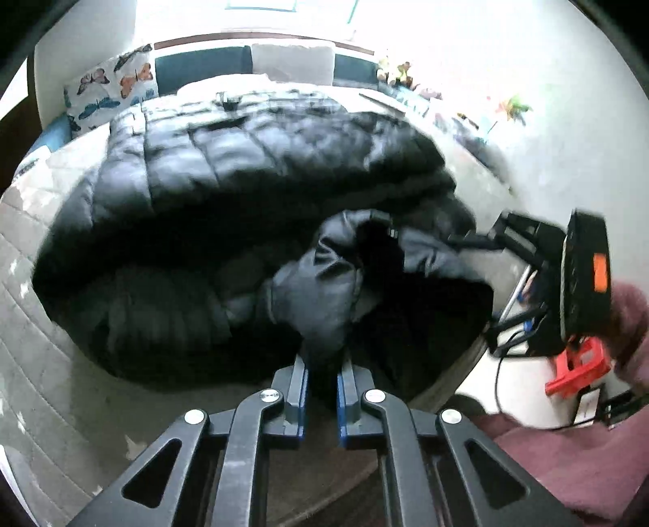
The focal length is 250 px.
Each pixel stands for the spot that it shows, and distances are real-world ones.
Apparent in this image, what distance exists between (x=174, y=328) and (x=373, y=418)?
0.135m

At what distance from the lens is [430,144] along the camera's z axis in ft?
0.795

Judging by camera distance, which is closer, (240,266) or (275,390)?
(275,390)

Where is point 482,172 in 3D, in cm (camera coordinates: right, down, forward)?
(40.9, -28.2, 51.3)

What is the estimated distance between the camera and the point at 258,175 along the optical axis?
165 millimetres

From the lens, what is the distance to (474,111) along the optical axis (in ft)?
4.433

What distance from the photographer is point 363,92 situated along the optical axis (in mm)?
616

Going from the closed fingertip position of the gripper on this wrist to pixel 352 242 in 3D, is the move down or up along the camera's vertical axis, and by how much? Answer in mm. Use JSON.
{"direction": "up", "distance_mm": 54}

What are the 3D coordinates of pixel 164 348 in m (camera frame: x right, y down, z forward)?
(-0.108, 0.046, 0.138)

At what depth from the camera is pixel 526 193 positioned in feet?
4.131

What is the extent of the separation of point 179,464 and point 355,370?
7.7cm

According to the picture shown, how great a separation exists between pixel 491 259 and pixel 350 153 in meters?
0.244

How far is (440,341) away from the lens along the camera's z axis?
5.96 inches

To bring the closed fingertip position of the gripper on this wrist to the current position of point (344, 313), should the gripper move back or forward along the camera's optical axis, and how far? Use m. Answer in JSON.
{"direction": "back", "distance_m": 0.024}

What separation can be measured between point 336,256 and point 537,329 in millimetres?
163

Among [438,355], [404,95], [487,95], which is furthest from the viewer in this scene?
[404,95]

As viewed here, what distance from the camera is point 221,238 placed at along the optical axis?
0.585 feet

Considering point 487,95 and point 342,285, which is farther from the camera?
point 487,95

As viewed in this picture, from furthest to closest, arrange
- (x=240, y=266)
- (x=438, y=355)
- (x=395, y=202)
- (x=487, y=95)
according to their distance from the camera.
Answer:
(x=487, y=95) → (x=395, y=202) → (x=240, y=266) → (x=438, y=355)

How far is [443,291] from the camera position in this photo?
14.7 cm

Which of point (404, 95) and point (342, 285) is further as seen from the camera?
point (404, 95)

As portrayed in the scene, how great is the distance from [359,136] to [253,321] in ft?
0.684

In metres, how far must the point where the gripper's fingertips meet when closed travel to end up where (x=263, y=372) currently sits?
0.069

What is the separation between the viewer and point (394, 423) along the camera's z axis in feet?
0.216

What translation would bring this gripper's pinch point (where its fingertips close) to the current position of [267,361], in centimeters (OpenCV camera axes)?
(-4.3, 2.5, 4.4)

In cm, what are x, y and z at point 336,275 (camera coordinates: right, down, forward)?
(0.5, -0.2, 11.5)

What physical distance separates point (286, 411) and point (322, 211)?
0.544 feet
